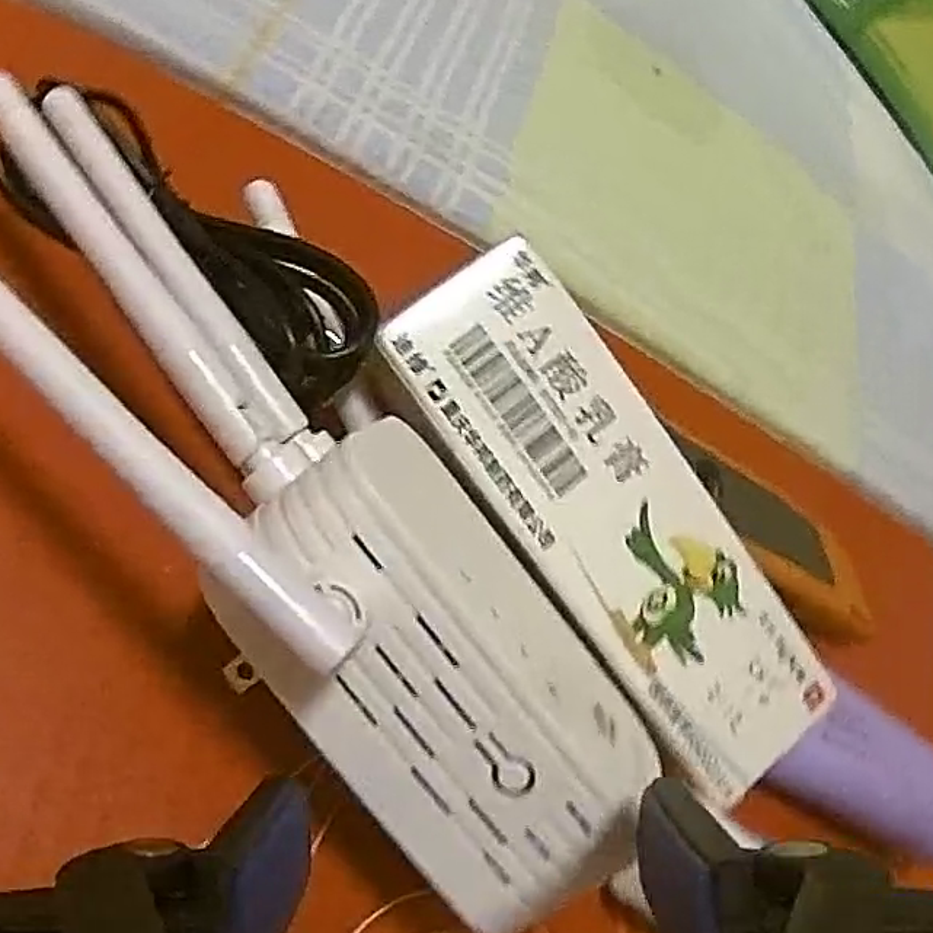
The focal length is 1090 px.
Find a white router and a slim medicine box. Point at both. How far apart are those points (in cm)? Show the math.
White router: pixel (418, 662), depth ≈ 16.5 cm
Slim medicine box: pixel (594, 514), depth ≈ 21.9 cm
Offset in the image plane ≈ 4.0 cm
Depth offset = 21.9 − 16.5 = 5.4 cm
Straight-line distance = √(offset in the image plane² + depth offset²) = √(4.0² + 5.4²) = 6.7 cm
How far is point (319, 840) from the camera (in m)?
0.20
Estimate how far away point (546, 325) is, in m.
0.22
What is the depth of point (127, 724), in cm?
18.7
